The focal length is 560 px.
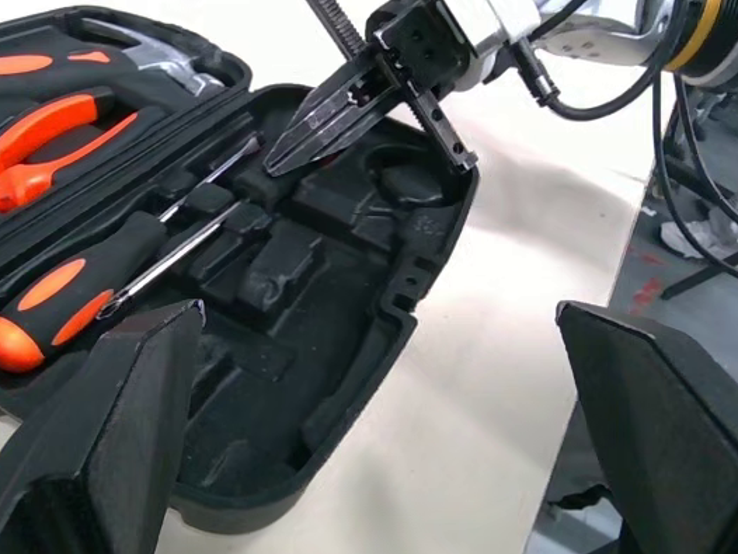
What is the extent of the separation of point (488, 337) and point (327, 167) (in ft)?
0.384

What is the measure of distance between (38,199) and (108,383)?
182mm

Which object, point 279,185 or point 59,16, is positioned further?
point 59,16

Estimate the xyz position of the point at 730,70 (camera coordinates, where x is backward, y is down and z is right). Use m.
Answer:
(-0.310, -0.112, 0.195)

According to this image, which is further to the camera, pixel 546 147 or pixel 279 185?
pixel 546 147

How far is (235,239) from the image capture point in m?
0.238

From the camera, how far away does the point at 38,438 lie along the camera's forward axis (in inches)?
2.37

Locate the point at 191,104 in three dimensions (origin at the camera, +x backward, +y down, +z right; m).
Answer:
(-0.296, -0.094, -0.096)

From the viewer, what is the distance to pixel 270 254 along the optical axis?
0.232 metres

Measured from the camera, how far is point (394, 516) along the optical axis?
0.601ft

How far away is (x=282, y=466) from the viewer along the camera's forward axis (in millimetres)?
182

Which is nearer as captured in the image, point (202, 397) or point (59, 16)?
point (202, 397)

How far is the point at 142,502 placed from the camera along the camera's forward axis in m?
0.070

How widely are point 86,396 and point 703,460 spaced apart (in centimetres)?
7.5

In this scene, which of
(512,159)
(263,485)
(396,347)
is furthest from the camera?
(512,159)

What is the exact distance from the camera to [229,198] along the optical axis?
0.250 metres

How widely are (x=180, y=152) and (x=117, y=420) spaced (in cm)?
21.9

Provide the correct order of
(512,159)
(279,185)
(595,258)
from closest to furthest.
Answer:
1. (279,185)
2. (595,258)
3. (512,159)

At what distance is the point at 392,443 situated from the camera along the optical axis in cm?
20.1

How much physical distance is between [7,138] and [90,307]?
10.1 centimetres

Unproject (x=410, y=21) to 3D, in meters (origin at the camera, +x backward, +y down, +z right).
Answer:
(-0.249, -0.114, 0.018)

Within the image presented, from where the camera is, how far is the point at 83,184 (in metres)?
0.226

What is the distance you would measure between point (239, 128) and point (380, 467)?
192 millimetres
